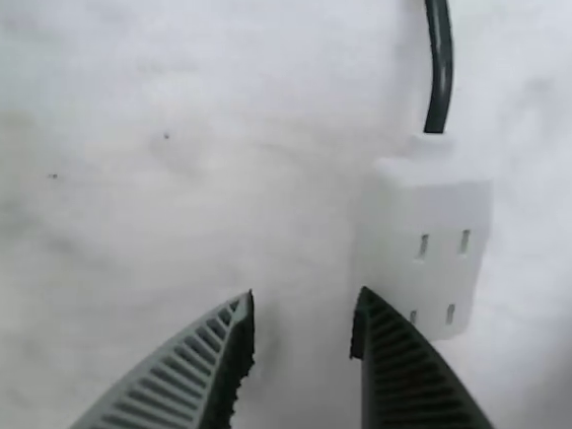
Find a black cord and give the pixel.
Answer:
(441, 56)

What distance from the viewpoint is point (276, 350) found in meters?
0.15

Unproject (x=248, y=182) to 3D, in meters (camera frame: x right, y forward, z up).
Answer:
(-0.011, 0.130, 0.009)

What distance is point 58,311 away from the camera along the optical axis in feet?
0.48

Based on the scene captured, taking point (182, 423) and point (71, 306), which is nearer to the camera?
point (182, 423)

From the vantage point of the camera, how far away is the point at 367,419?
84 millimetres

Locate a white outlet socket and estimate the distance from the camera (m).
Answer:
[431,245], 0.127 m

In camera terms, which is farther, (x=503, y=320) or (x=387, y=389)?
(x=503, y=320)

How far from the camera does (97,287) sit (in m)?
0.14

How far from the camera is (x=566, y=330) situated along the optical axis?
0.15m

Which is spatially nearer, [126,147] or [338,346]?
[126,147]

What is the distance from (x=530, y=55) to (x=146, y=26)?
9.6 cm

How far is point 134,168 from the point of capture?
129 mm

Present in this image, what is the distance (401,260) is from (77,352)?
0.362 feet

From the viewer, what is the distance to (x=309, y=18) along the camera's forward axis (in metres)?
0.11

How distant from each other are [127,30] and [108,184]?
1.64 inches

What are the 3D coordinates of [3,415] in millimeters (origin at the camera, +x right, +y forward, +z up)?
(-103, 164, -73)

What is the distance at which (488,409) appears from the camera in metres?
0.16

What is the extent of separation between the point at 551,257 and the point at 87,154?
137 millimetres
